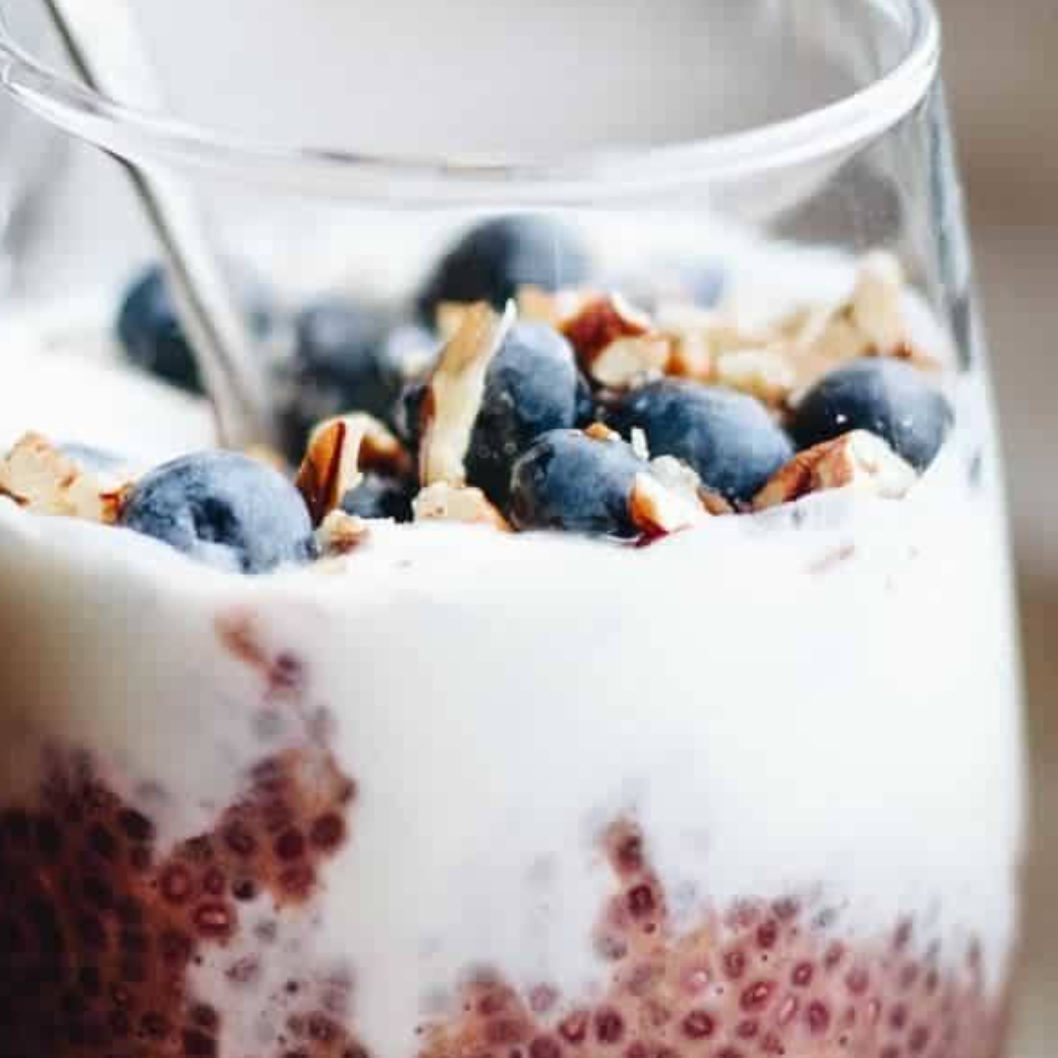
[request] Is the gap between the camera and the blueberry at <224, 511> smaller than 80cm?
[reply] Yes.
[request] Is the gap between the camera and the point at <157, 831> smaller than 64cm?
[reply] Yes.
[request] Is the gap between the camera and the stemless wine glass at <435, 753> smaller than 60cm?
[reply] Yes.
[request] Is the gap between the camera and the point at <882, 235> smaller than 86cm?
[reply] Yes.
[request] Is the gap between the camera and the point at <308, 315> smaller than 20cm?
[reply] No.
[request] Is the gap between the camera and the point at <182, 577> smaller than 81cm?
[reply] Yes.
